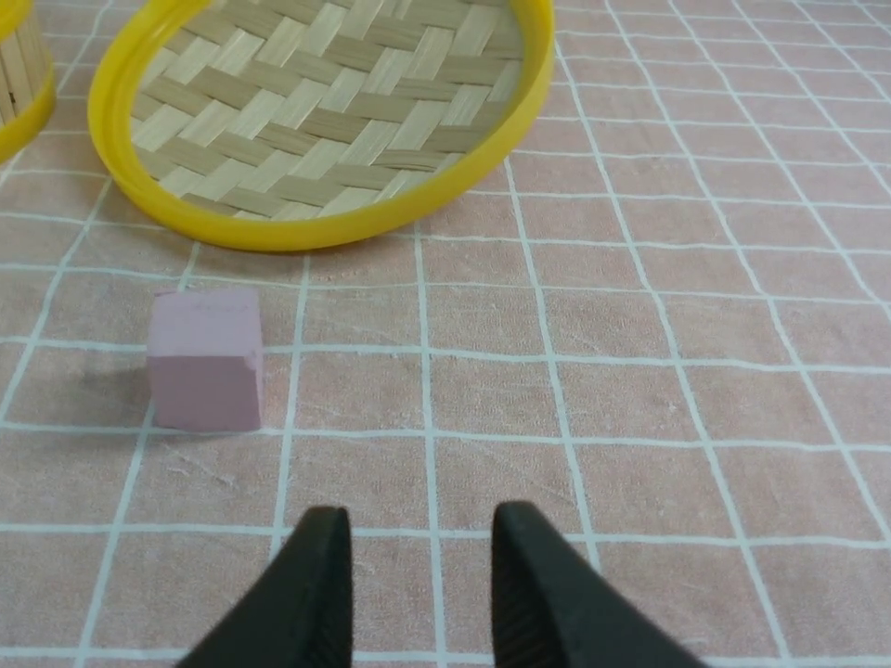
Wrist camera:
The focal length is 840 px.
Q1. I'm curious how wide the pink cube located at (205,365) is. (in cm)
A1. 3.5 cm

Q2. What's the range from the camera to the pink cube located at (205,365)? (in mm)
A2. 265 mm

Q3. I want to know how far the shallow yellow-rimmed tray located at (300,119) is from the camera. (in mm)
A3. 420 mm

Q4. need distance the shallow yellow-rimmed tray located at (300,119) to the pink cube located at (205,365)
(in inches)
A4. 7.7 in

